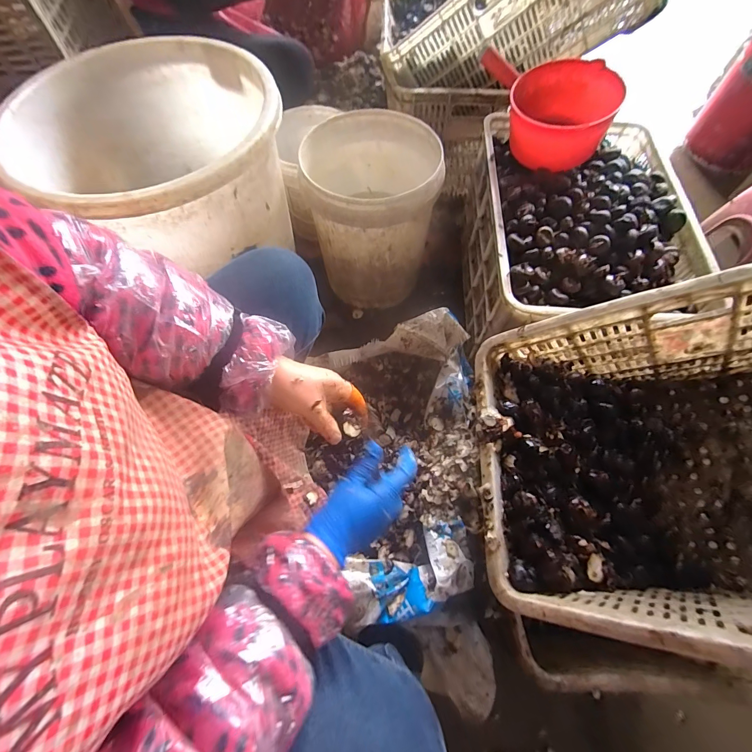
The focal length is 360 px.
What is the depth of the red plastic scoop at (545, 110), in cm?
74.7
